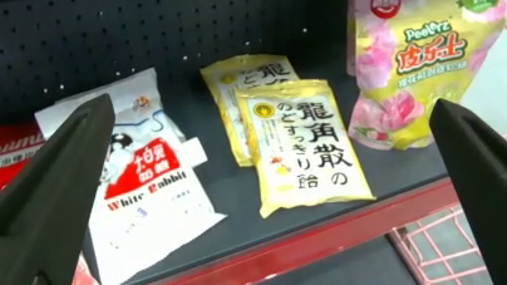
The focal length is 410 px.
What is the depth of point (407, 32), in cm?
43.5
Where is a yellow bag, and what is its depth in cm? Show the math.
Position in the image: (299, 142)
Edge pixels: (252, 155), (347, 135)
Size in the image = √((347 - 252)² + (155 - 135)²) = 97 px
Physical size ≈ 12.1 cm
Depth = focal length × physical size / size in the image = 410 × 12.1 / 97 = 51.1 cm
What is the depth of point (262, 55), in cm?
61.6
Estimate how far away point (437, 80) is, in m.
0.472
